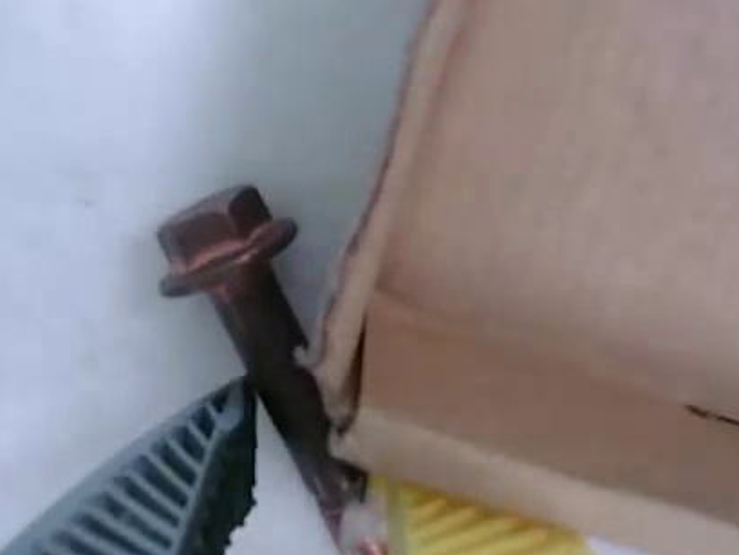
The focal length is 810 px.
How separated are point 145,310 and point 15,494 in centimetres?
3.9

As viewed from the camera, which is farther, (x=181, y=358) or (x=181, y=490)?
(x=181, y=358)

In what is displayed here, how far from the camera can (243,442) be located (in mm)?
119

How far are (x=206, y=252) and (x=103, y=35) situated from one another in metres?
0.04

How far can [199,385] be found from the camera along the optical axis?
0.14m

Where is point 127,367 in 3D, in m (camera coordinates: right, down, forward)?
(-0.042, 0.016, 0.139)

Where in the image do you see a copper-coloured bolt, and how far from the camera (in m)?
[250,288], 0.123 m

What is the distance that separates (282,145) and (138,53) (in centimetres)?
2.8

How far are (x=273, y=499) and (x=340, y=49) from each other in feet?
0.26

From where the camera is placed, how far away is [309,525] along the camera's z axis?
0.15 m

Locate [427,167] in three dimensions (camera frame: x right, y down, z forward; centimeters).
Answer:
(1.0, -1.9, 13.8)

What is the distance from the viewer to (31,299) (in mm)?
134

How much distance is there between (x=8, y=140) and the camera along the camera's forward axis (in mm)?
128

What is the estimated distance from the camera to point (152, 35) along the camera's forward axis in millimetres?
129

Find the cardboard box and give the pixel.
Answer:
(627, 188)

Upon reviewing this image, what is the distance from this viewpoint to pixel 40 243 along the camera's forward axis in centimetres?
13.2

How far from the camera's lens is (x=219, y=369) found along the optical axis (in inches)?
5.63
